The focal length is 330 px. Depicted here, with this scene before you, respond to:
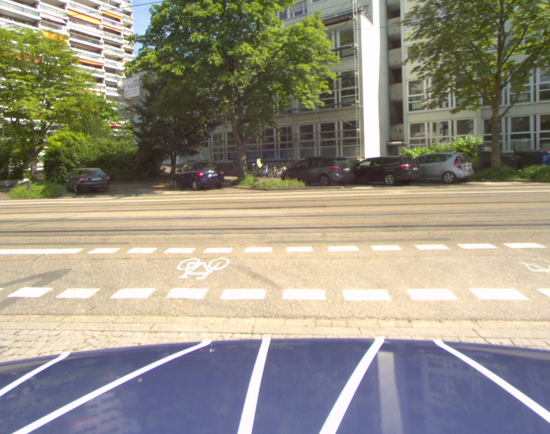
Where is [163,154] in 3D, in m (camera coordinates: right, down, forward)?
(-7.89, -4.40, 22.87)

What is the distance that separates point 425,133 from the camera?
2830 centimetres

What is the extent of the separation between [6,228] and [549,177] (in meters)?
21.0

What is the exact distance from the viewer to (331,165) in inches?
641

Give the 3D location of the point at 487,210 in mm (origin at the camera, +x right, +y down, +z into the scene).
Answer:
(5969, -238, 9650)

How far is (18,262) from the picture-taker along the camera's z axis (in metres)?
6.21

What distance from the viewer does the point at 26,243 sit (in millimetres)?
7462

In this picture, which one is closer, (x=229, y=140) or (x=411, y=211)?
(x=411, y=211)

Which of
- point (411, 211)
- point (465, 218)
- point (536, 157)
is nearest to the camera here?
point (465, 218)

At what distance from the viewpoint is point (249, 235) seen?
745cm

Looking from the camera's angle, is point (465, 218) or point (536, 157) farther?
point (536, 157)

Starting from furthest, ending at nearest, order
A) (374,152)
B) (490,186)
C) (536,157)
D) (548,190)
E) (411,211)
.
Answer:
(374,152), (536,157), (490,186), (548,190), (411,211)

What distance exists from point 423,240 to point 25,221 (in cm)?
1117

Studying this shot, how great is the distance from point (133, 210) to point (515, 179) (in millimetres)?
17516

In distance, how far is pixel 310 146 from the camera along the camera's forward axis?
28938mm

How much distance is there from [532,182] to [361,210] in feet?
36.5

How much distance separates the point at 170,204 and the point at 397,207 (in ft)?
27.5

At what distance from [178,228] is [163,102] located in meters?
12.4

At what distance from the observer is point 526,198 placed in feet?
38.7

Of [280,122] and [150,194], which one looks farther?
[280,122]

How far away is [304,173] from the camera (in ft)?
58.3

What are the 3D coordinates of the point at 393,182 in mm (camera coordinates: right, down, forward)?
(5766, -1741, 16491)

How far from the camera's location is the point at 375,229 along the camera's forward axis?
769 cm
